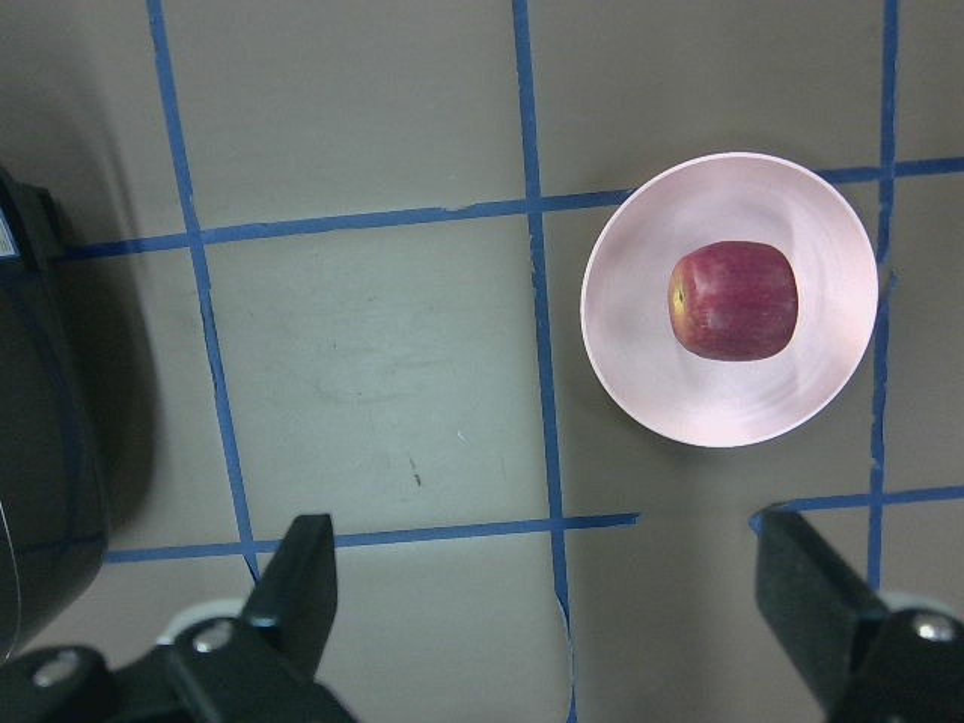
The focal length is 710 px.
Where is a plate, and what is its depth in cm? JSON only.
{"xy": [725, 196], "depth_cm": 46.9}
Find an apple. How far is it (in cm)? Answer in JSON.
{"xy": [731, 286], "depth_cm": 41.5}
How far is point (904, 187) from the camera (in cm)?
47.4
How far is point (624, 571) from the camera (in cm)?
53.8
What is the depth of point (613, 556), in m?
0.536
